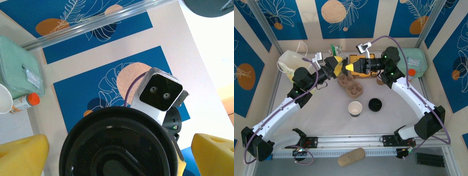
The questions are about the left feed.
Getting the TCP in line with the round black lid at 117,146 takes 0.002 m left and 0.006 m down.
